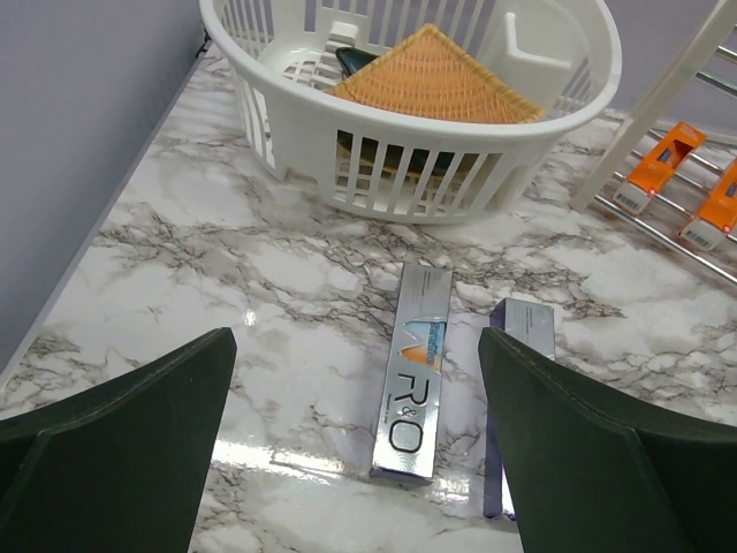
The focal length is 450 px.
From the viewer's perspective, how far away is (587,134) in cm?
62.3

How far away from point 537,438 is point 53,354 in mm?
418

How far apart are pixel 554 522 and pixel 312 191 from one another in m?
0.46

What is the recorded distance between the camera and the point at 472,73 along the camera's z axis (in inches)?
20.55

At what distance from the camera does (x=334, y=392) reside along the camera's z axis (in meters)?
0.40

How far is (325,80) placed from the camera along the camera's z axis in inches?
21.19

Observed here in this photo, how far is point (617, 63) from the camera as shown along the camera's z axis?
42.3cm

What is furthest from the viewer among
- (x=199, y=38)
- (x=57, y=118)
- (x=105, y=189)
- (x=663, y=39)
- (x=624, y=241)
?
(x=199, y=38)

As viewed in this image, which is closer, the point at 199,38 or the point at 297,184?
the point at 297,184

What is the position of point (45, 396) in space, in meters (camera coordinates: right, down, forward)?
(-0.264, 0.093, 0.362)

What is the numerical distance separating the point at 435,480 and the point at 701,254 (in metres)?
0.43

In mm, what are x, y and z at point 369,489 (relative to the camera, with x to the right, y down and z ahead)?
(-2, 165, 359)

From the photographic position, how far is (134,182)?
480 millimetres

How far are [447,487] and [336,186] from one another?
0.974 ft

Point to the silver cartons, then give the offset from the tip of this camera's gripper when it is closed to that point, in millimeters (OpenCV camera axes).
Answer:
(411,369), offset (39, 53, 222)

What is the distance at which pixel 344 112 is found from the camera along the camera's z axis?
0.34 m

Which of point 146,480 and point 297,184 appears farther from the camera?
point 297,184

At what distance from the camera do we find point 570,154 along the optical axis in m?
0.60
